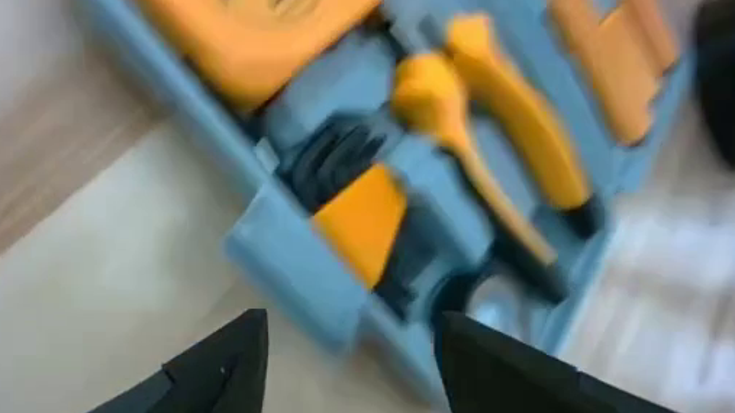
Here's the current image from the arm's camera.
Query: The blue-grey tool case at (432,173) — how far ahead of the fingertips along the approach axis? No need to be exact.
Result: 5 cm or so.
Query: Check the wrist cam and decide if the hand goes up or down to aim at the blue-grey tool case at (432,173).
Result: The answer is up.
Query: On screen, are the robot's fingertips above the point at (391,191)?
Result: No.
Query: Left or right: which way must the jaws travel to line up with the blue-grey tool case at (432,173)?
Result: For the blue-grey tool case at (432,173), it's right.
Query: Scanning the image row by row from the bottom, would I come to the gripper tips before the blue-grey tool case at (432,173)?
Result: Yes.
